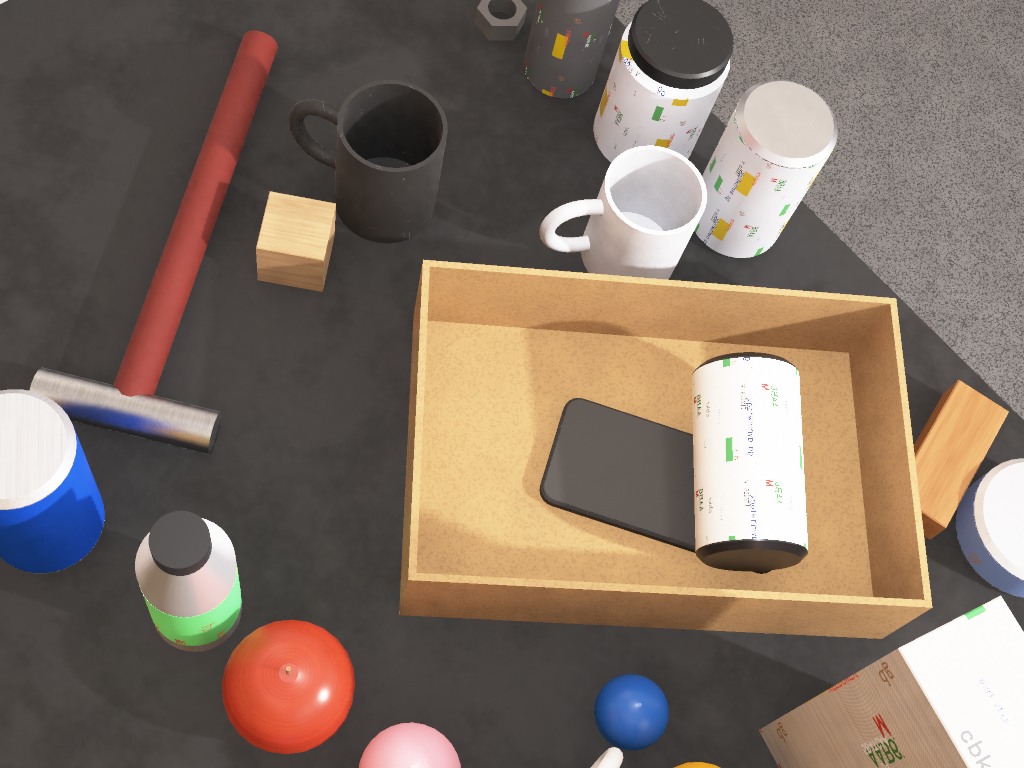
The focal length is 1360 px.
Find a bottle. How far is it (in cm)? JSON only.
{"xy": [190, 581], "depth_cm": 68.8}
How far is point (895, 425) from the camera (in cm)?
83.8
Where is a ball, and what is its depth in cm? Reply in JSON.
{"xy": [631, 712], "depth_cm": 76.3}
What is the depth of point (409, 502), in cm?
78.3
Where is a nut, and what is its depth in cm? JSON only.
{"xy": [497, 25], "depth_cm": 97.8}
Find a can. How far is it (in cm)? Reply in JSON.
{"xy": [764, 166], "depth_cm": 84.4}
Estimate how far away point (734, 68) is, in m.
1.875
